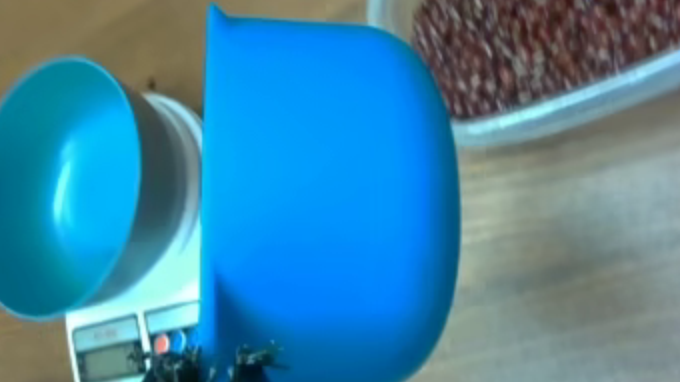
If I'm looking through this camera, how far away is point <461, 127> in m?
0.306
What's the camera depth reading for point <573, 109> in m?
0.291
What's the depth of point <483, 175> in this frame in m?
0.372
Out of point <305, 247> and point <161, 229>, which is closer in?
point <305, 247>
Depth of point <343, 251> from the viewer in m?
0.100
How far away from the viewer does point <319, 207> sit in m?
0.099
